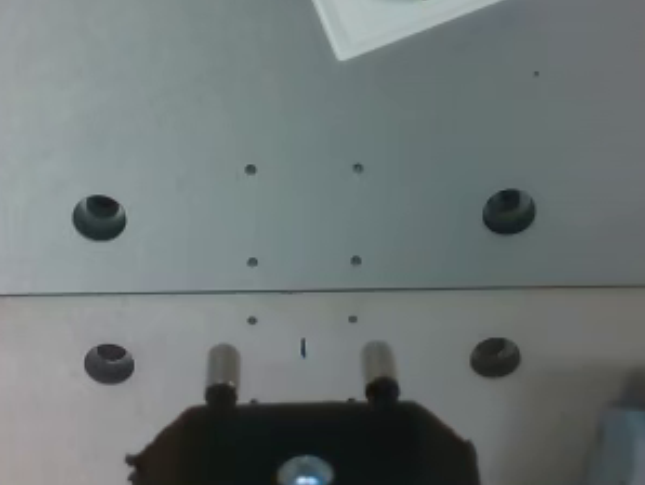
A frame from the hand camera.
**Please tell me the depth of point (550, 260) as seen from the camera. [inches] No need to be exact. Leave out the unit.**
18

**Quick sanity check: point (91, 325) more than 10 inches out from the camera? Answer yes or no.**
yes

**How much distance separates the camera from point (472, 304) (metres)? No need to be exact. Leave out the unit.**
0.47

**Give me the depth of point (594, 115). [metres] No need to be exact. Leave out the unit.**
0.43

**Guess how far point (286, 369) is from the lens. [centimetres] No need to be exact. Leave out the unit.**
48

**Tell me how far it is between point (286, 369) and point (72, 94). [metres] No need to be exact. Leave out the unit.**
0.13

